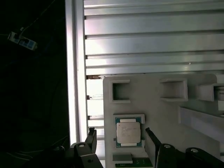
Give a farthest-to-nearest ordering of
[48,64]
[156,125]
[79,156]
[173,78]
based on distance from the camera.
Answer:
[48,64]
[156,125]
[173,78]
[79,156]

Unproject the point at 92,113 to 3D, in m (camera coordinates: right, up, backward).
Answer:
(-0.037, -0.053, -0.273)

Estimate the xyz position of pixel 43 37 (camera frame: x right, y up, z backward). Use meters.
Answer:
(-0.540, 0.396, -1.101)

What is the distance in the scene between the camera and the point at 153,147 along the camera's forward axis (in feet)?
0.376

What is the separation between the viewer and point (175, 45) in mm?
269

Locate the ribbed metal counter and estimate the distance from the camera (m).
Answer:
[150, 42], 0.271 m

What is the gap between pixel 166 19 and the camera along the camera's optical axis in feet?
0.886

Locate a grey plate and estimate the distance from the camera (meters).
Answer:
(164, 119), 0.262 meters

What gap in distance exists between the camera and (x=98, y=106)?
27.3cm

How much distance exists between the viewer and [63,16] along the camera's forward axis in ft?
3.604

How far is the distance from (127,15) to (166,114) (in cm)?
20.7

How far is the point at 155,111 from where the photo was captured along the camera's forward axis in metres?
0.262

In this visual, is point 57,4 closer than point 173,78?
No

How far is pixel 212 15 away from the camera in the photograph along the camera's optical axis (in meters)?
0.267

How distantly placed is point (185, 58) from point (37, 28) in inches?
46.71

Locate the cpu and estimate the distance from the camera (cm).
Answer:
(129, 132), 24.8 cm

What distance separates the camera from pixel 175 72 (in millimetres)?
269

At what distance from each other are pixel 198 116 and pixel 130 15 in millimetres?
218

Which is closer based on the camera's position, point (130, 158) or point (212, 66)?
point (130, 158)

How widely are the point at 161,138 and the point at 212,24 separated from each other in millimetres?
243
